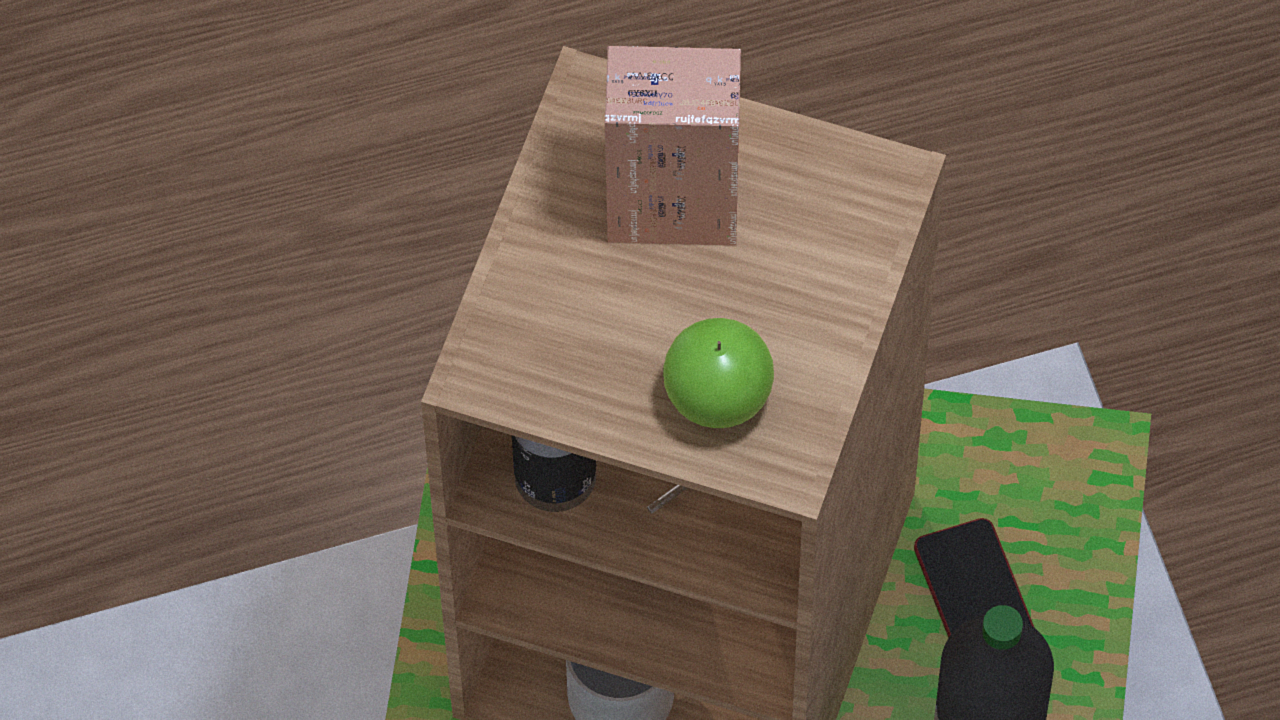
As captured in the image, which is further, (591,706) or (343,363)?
(343,363)

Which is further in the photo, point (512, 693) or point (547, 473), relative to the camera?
point (512, 693)

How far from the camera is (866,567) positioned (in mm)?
4026

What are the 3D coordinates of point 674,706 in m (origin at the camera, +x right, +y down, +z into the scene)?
(0.028, 0.284, 4.134)

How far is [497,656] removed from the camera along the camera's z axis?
4.156 m

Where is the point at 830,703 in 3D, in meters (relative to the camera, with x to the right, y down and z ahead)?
(0.153, 0.276, 4.057)

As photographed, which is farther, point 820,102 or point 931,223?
point 820,102

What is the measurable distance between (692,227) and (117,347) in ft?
5.509

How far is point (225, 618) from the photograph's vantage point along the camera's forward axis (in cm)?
418.6

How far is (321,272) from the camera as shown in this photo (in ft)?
17.343

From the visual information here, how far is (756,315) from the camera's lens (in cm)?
367.0

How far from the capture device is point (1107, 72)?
539.2 cm

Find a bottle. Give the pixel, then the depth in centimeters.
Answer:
(995, 670), 386.1 centimeters

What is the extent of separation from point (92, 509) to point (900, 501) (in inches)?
50.45

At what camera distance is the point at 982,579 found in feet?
13.740

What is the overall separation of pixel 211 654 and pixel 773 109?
0.753 meters

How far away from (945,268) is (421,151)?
57.1cm

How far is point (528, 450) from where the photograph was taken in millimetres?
3724
